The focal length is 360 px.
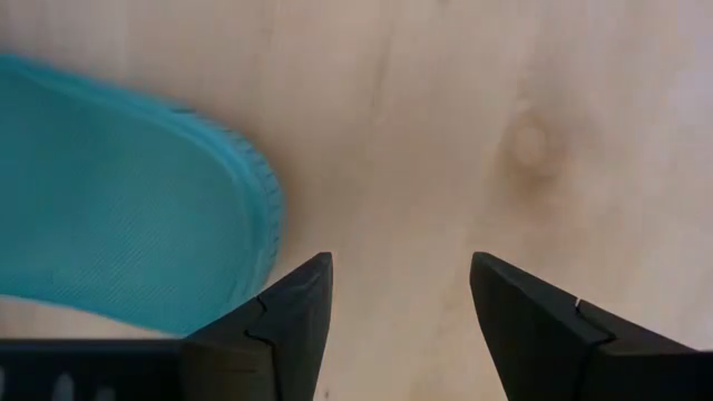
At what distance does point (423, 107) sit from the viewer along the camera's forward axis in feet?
0.43

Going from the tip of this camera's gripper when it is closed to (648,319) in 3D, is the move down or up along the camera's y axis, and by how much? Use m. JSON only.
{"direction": "down", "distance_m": 0.030}

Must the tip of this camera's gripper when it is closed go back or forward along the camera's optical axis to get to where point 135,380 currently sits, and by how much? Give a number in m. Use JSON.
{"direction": "back", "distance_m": 0.074}

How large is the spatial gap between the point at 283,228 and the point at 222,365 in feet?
0.32

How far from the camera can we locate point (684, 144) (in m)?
0.13

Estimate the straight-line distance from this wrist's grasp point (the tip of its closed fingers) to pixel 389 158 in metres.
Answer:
0.04

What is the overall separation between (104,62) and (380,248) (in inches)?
4.87

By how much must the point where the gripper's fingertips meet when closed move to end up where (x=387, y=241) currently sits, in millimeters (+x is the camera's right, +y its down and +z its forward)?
(1, -4, 35)

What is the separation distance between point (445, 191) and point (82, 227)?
5.46 inches

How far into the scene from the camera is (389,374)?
16.2cm

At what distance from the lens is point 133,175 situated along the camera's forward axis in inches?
5.18

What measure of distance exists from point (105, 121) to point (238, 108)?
4.7cm

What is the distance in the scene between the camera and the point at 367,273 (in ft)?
0.49

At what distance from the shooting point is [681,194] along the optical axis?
0.448ft

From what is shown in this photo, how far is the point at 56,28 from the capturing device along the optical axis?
127 millimetres

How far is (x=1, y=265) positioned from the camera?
0.14m

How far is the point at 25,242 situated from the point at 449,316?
0.17 m

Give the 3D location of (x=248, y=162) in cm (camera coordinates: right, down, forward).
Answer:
(-4.0, -1.5, 13.2)

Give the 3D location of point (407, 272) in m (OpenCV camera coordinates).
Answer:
(0.019, 0.028, 0.148)

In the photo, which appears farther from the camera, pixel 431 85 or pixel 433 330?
pixel 433 330

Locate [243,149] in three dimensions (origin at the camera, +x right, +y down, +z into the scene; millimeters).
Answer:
(-43, -20, 132)

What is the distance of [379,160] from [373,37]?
4.3 centimetres

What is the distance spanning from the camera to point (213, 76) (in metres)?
0.13

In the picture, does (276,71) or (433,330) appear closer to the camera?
(276,71)
